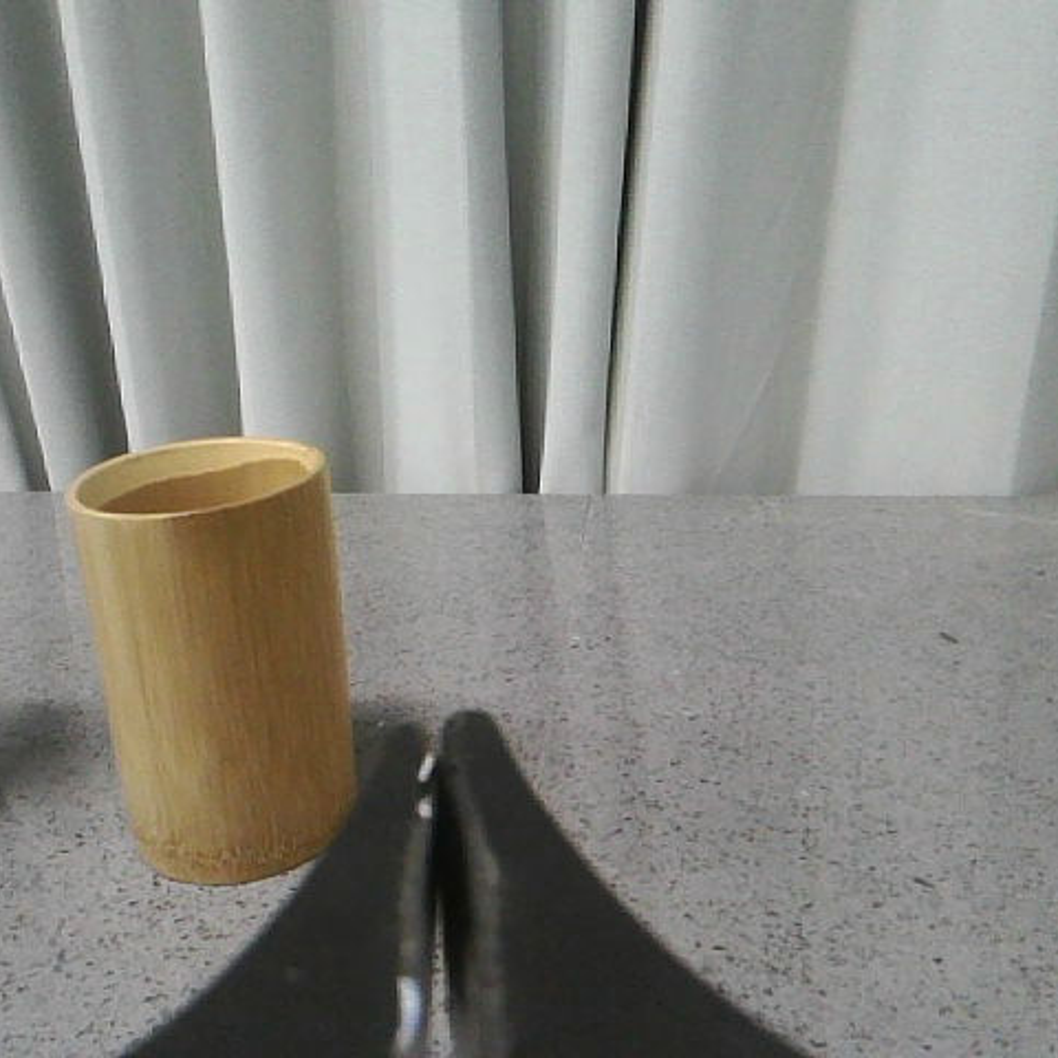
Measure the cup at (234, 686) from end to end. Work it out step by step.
Physical size ≈ 14.8 cm
Opposite edges: (189, 441), (269, 874)
Apparent size = √((269 − 189)² + (874 − 441)²) = 440 px
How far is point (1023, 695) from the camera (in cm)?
43.2
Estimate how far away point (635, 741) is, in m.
0.417
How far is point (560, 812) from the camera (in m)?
0.378
